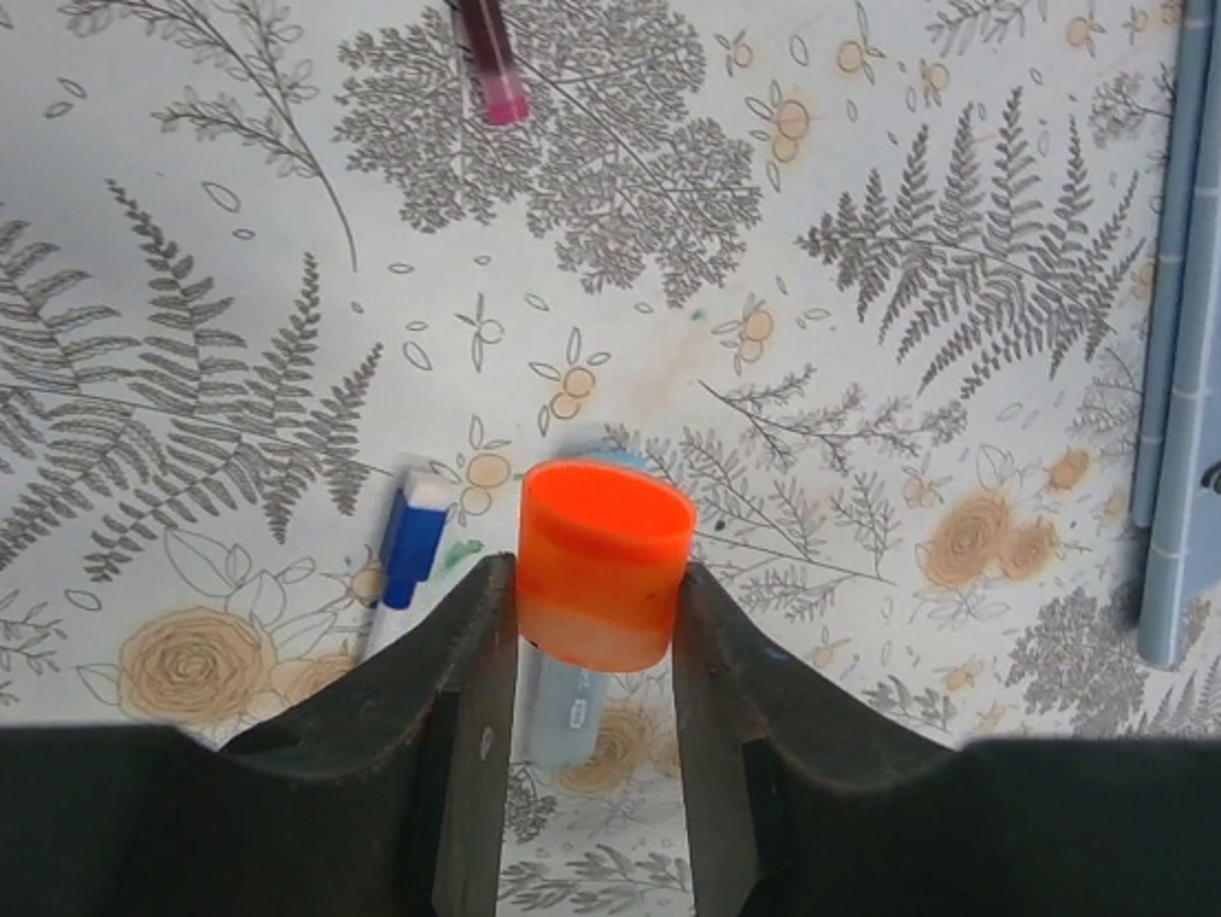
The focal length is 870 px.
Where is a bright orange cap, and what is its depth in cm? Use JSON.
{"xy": [607, 530], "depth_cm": 12.9}
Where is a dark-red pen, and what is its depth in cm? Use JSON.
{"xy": [479, 7], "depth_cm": 19.3}
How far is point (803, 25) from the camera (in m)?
0.23
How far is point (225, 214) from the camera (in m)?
0.20
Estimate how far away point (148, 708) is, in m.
0.24
